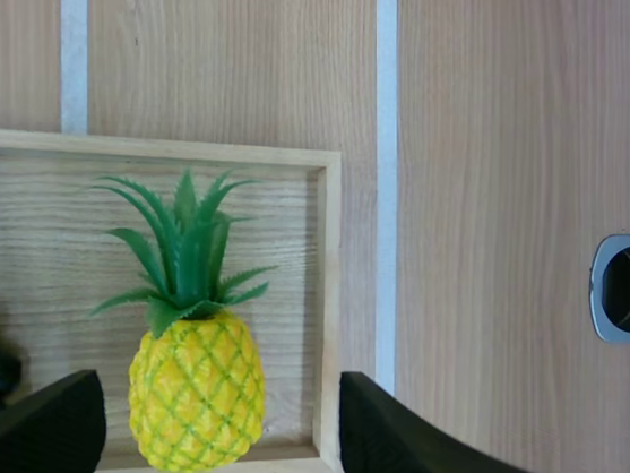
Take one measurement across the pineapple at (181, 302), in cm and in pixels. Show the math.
Actual size ~ 12.5 cm
Edge pixels: (177, 471), (185, 172)
Apparent size = sqrt((185 - 177)**2 + (471 - 172)**2) = 299 px
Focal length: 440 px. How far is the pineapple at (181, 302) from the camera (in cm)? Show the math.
Depth = focal length * actual size / apparent size = 440 * 12.5 / 299 = 18.4 cm
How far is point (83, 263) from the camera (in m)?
0.21
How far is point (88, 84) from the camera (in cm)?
21.8
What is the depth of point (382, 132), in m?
0.24
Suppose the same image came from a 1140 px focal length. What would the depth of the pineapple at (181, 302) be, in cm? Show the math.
Depth = focal length * actual size / apparent size = 1140 * 12.5 / 299 = 47.7 cm
